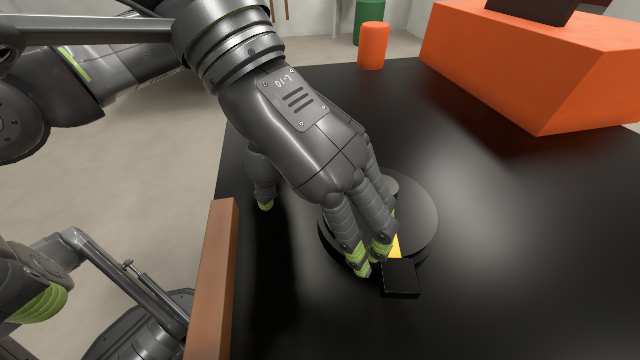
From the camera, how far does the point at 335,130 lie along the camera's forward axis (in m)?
0.146

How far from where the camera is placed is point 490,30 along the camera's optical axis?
0.587m

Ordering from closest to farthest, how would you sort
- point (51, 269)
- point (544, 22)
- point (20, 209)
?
1. point (51, 269)
2. point (544, 22)
3. point (20, 209)

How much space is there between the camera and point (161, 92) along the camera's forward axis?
2.644 metres

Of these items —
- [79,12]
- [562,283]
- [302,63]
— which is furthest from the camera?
[79,12]

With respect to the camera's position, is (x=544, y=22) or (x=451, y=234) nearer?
(x=451, y=234)

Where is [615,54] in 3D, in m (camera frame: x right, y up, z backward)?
(0.527, 0.224, -0.400)

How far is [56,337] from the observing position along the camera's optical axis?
969 millimetres

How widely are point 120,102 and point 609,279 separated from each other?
3.524 metres

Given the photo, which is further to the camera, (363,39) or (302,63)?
(302,63)

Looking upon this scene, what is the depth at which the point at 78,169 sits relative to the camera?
5.636 ft

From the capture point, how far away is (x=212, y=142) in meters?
1.945

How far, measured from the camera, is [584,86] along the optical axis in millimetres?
439

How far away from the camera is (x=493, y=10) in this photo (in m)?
0.641

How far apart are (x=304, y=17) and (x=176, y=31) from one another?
497.9cm

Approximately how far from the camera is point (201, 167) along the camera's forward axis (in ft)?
5.647

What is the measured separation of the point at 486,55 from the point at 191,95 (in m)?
2.833

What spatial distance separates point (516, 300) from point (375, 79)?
0.687 metres

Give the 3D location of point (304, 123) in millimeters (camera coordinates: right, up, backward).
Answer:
(-9, 34, -136)

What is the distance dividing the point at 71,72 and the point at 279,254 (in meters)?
0.323

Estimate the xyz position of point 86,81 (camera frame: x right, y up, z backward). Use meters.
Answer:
(-0.267, 0.113, -0.257)

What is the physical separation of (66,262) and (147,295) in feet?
0.765

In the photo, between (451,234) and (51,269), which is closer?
(451,234)
